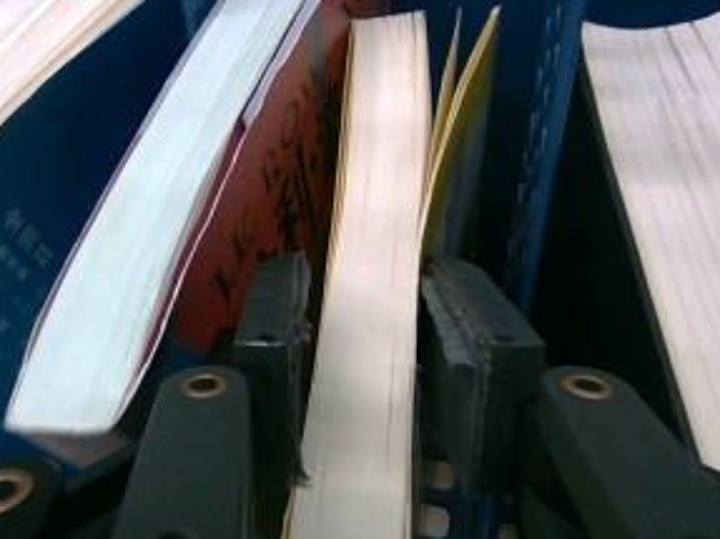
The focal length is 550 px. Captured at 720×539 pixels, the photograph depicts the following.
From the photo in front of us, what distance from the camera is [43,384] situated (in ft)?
0.222

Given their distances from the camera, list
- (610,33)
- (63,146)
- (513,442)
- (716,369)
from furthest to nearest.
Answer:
(610,33), (63,146), (716,369), (513,442)

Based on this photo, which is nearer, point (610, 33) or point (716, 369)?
point (716, 369)

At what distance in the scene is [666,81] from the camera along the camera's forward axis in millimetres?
146

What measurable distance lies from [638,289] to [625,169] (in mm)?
34

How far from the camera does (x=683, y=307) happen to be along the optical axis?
0.105 m

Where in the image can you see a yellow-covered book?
(375, 214)

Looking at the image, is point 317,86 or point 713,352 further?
point 317,86

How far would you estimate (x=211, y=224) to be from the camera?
0.300ft

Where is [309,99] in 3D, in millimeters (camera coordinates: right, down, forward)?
(-11, -38, 120)

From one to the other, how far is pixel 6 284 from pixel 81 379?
6.6 cm

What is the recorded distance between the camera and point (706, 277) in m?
0.108

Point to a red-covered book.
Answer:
[287,151]

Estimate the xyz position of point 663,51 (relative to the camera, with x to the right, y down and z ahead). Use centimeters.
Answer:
(8.2, -5.9, 15.3)

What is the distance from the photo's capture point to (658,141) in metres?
0.132

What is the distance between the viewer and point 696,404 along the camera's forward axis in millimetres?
93

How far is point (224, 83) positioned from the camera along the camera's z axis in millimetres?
106

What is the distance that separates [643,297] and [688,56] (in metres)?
0.084

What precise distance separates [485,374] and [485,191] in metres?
0.202
